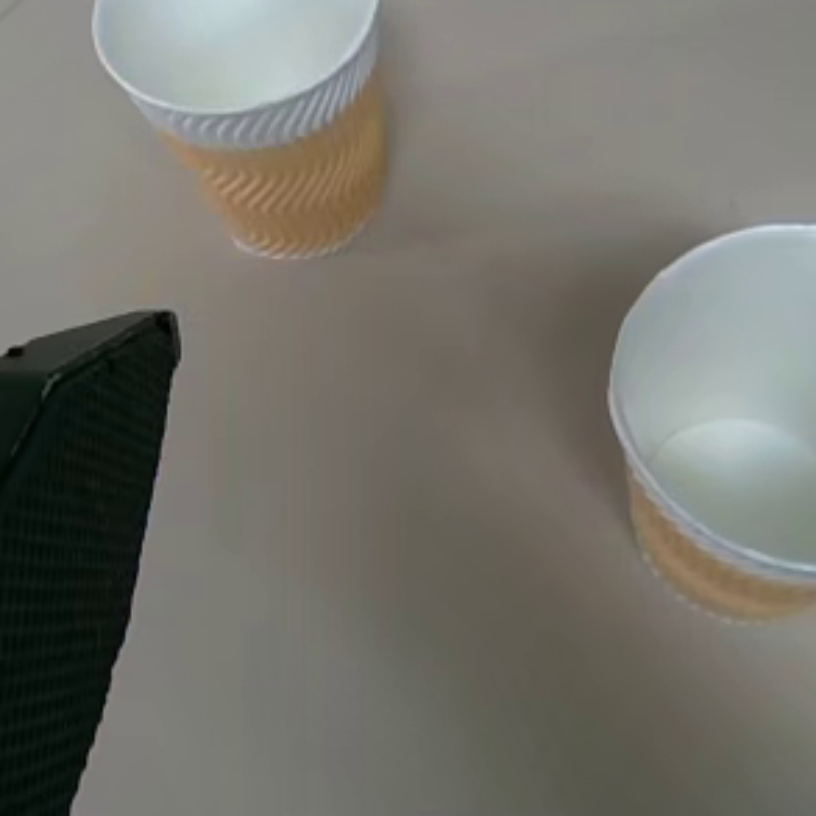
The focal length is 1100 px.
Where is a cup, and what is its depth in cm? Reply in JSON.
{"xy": [238, 15], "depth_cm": 31.2}
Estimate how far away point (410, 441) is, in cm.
31.2
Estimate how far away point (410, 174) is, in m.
0.356
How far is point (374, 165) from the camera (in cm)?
32.1
